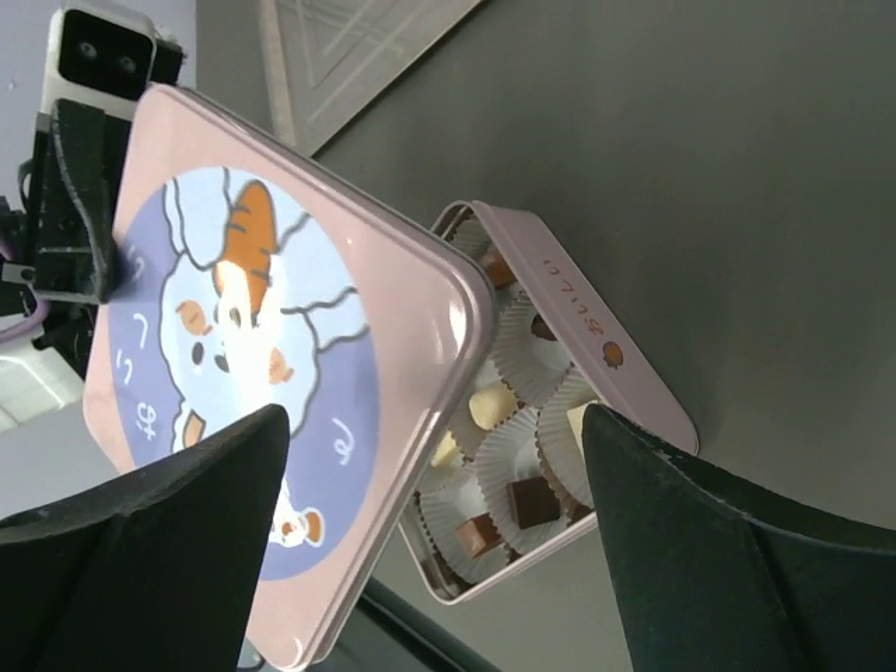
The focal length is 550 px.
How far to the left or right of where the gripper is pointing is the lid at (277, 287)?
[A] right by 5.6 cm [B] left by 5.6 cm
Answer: B
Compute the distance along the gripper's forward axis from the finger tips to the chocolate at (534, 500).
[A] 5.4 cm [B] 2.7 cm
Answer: A
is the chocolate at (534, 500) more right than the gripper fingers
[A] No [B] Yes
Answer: B
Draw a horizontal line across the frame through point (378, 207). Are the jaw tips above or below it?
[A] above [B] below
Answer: B
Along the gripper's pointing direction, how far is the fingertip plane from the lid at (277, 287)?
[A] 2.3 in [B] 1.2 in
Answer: A
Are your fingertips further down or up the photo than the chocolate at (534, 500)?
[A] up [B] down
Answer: A
